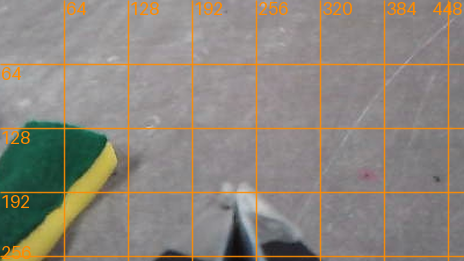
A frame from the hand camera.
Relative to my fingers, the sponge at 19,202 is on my left.
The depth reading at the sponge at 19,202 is 11.2in.
